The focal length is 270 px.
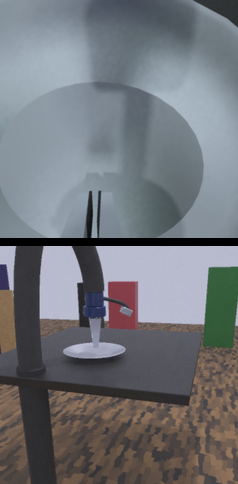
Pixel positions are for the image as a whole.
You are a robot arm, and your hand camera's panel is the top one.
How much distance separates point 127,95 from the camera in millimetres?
153

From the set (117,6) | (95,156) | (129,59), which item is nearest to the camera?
(117,6)

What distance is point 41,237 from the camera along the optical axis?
0.201 meters

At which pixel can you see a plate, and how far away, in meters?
[110,119], 0.160 meters

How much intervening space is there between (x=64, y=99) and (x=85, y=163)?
0.045 meters

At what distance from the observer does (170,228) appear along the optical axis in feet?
0.654

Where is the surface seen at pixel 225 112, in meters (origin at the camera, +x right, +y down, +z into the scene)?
(0.058, -0.004, 0.151)

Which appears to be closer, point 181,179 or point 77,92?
point 77,92

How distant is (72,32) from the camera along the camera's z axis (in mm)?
128

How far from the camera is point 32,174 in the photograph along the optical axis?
0.578ft

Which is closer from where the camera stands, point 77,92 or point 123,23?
point 123,23

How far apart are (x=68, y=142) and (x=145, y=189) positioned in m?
0.061

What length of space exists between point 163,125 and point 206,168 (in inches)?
1.69

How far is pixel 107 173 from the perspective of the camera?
0.580 feet

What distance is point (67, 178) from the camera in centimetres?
17.8

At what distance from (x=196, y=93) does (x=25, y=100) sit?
0.095 meters

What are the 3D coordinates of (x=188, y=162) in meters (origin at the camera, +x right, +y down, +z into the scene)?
(0.044, 0.028, 0.174)

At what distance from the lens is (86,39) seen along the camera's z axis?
131 millimetres
